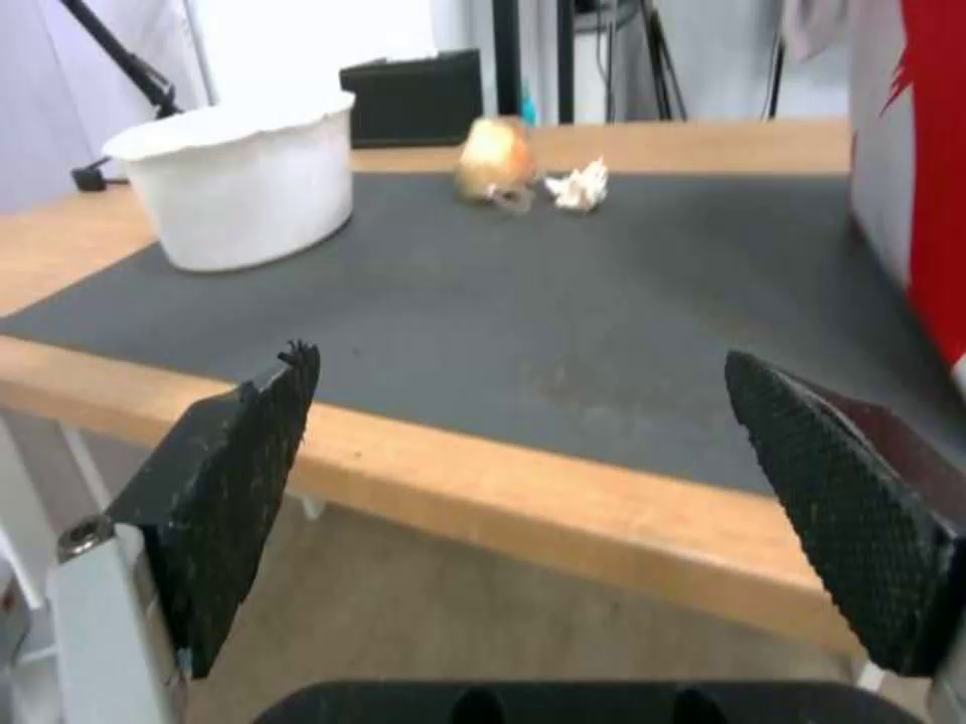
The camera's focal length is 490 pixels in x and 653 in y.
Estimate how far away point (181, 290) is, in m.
0.422
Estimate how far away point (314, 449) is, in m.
0.266
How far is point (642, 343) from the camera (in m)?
0.304
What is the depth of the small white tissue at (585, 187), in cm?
45.4
